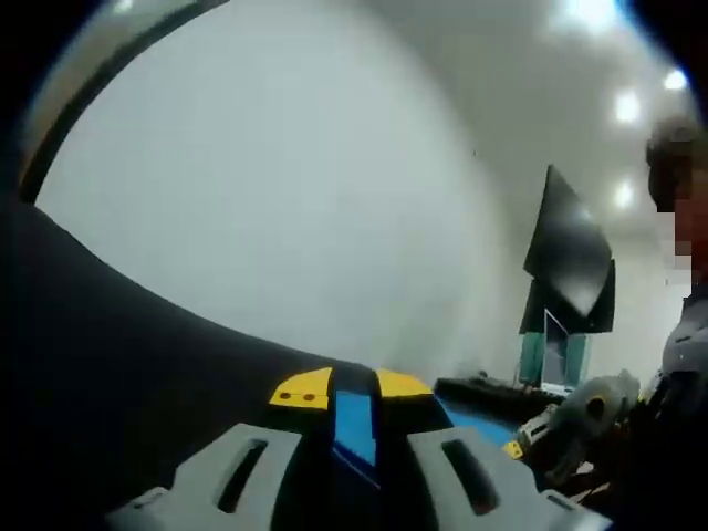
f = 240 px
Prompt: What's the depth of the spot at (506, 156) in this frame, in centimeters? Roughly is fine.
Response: Approx. 144 centimeters

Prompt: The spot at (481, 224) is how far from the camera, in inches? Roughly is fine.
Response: Approx. 58 inches

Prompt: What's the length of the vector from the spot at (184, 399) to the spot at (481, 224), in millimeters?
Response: Approx. 1721 millimeters

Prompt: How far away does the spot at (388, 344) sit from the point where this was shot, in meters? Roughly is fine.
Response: Approx. 0.92 meters

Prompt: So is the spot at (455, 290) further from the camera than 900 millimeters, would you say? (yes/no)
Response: Yes

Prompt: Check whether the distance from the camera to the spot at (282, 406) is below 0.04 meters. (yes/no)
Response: No

